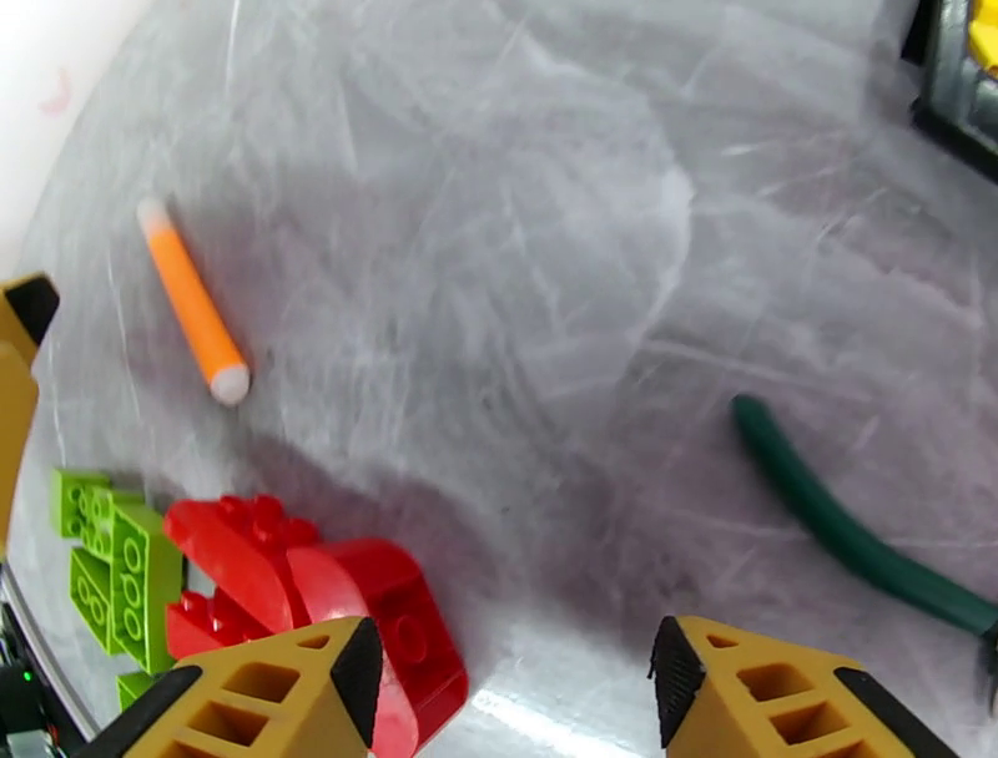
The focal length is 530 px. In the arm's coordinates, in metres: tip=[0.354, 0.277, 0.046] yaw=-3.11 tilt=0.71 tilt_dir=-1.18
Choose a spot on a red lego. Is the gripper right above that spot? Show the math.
Red lego: at (362, 577)
Where the gripper would land: (565, 599)
Gap right in the picture ≈ -0.043 m
Gap up in the picture ≈ 0.007 m
Picture right, in the arm's axes = (cos(yaw), sin(yaw)) = (cos(-3.11), sin(-3.11)) = (-1.000, -0.032)
Picture up, in the arm's axes = (-sin(yaw), cos(yaw)) = (0.032, -1.000)
Move = gap right · picture right + gap up · picture up = -0.043 · (-1.000, -0.032) + 0.007 · (0.032, -1.000) = (0.043, -0.006) m
Goal = tip + move = (0.354, 0.277) + (0.043, -0.006) = (0.397, 0.271) m
Length of the move = √(0.043² + (-0.006)²) = 0.043 m
Lined up (within 0.02 m)? 0.043 ≥ 0.02, so no
